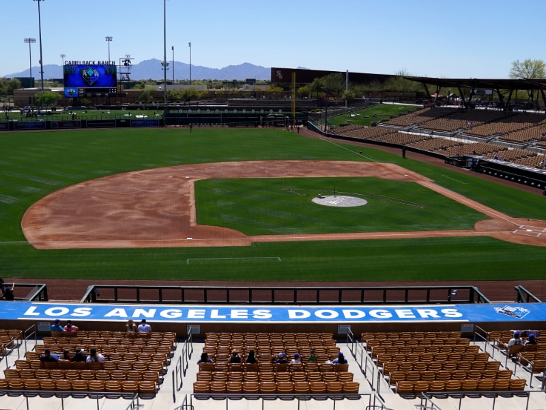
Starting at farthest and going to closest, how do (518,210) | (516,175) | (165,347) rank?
1. (516,175)
2. (518,210)
3. (165,347)

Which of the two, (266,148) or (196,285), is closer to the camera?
(196,285)

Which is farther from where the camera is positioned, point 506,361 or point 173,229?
point 173,229

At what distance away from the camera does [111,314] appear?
60.7 feet

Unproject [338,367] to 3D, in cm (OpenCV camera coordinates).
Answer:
(164, 405, 1434)

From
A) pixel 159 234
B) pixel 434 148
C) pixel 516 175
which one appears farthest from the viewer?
pixel 434 148

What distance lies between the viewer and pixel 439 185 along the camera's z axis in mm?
50009

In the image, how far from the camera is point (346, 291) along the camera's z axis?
83.1 ft

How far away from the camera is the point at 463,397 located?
1328 cm

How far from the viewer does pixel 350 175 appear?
5440 centimetres

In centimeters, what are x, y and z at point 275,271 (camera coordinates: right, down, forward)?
(11, 329, 2829)

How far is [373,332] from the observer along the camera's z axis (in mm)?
18005

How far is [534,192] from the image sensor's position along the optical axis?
4831 cm

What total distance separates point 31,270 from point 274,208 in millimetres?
17976

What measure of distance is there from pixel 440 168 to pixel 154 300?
138 feet

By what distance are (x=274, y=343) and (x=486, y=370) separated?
5.64 m

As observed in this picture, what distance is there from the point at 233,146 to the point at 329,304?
55.0 metres

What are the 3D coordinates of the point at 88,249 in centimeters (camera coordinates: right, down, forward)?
(-1017, 246, 3111)

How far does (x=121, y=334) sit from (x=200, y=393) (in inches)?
209

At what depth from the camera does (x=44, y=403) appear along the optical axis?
12.5 m

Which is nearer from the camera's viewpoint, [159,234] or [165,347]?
[165,347]

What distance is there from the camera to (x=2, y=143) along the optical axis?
7305 centimetres

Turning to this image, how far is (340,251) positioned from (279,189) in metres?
16.9
